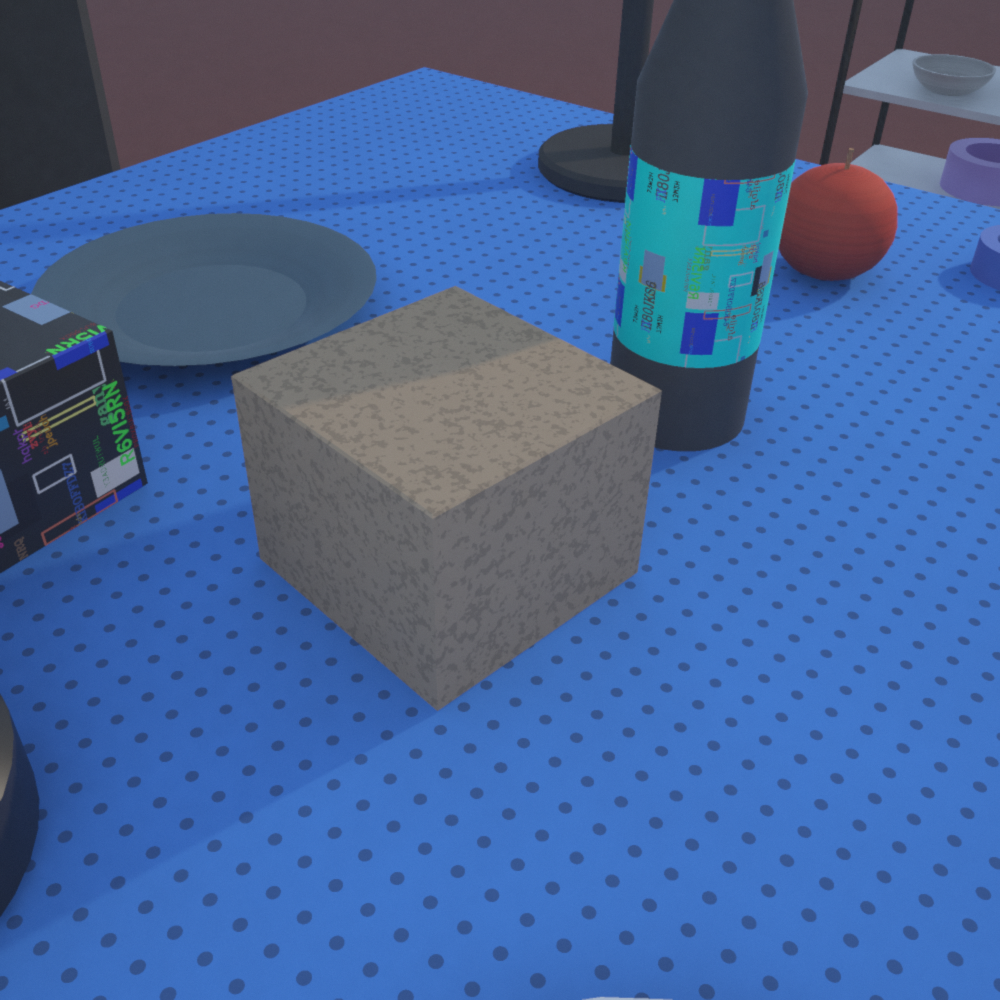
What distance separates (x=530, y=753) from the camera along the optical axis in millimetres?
311

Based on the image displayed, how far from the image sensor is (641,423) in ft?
1.077

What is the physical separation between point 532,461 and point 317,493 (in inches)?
2.72

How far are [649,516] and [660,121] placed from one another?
0.142 metres

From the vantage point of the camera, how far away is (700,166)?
1.191 ft

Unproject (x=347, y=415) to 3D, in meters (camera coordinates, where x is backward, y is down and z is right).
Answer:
(-0.312, -0.025, -0.045)

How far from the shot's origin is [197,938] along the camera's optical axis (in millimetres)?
263

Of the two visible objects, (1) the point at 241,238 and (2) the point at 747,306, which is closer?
(2) the point at 747,306

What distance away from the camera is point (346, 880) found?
0.277 metres

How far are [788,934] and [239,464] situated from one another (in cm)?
26.7

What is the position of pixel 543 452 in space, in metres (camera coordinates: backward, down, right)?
(-0.299, -0.013, 0.012)

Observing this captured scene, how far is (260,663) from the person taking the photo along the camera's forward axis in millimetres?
337

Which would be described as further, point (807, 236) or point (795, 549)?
point (807, 236)

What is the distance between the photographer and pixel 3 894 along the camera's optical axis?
262 mm

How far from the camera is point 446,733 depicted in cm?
31.6

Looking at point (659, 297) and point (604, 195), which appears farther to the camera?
point (604, 195)

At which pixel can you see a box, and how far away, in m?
[447, 483], 0.286 m

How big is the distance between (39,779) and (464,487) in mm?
148
